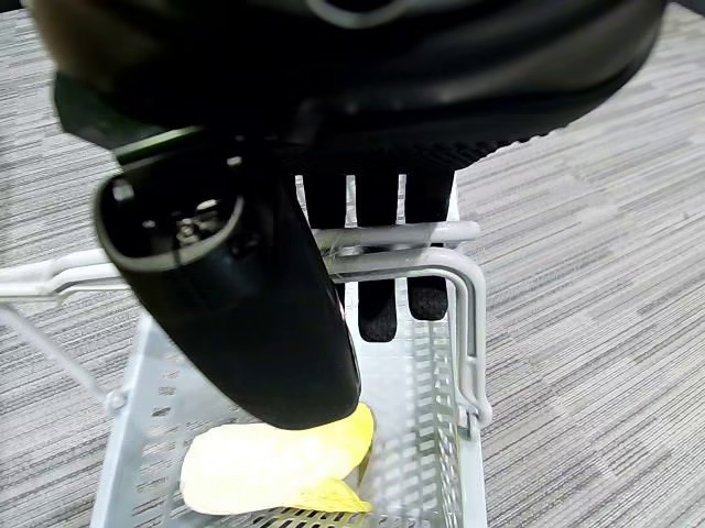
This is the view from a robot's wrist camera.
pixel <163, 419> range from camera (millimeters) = 265
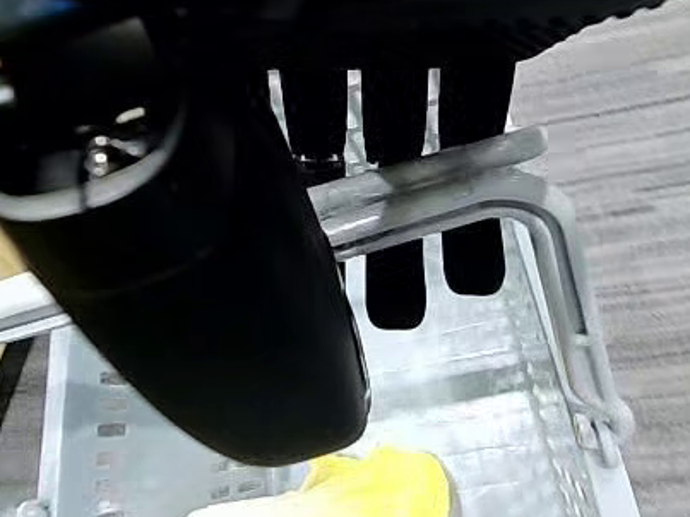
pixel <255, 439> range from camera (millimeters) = 85
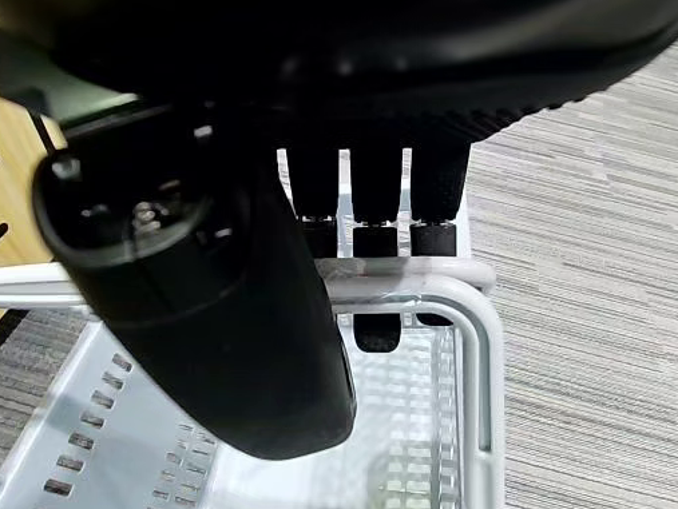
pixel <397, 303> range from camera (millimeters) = 98
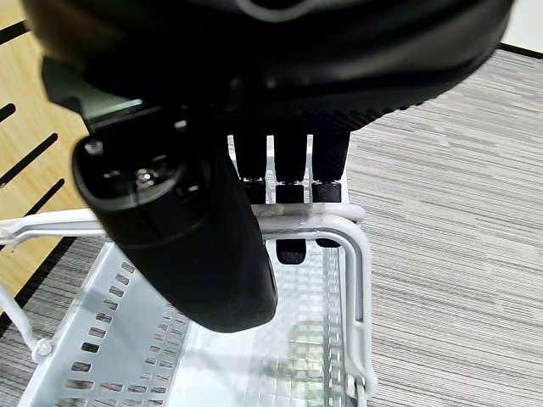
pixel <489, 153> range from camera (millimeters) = 1116
